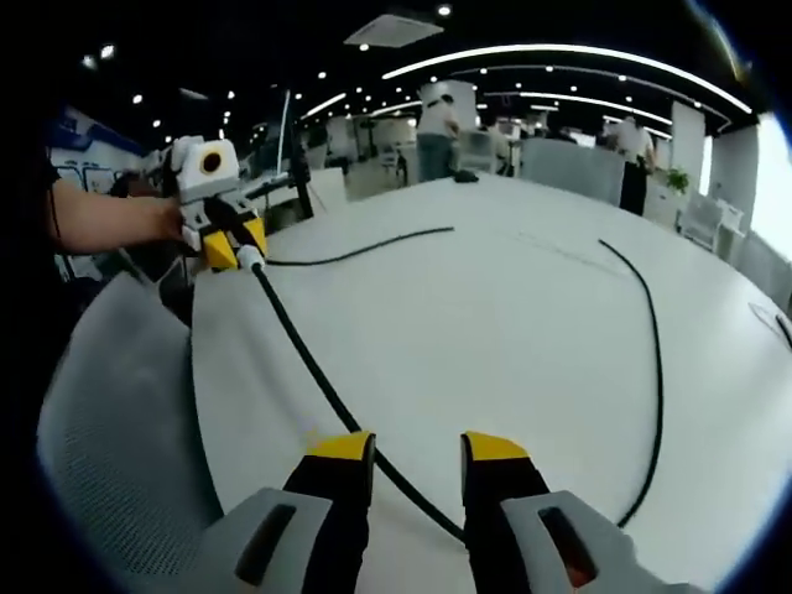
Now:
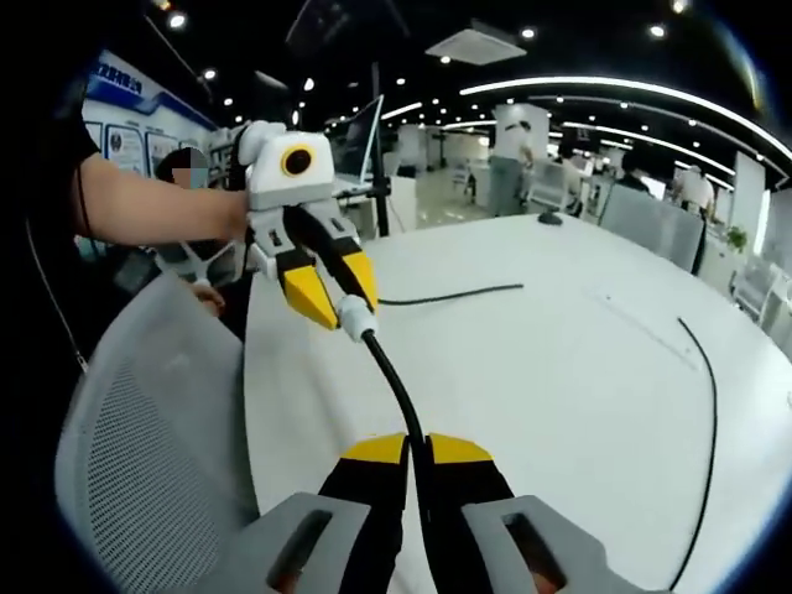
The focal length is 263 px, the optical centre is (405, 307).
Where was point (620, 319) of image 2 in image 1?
[534, 245]
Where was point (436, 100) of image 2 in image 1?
[359, 89]
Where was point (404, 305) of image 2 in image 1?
[320, 264]
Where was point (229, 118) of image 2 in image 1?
[159, 139]
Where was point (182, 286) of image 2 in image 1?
[134, 286]
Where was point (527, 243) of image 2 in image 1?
[445, 201]
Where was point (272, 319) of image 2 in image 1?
[213, 304]
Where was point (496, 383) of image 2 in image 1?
[402, 307]
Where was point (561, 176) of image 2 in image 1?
[487, 143]
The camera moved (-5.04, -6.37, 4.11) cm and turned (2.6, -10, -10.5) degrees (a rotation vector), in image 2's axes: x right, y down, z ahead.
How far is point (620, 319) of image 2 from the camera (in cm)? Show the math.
Same point in image 1: (534, 245)
Lens distortion: too large to triangulate
Estimated depth ≈ 33.4 cm
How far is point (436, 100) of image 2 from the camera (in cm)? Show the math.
Same point in image 1: (359, 89)
Lens distortion: too large to triangulate
Estimated depth ≈ 439.9 cm
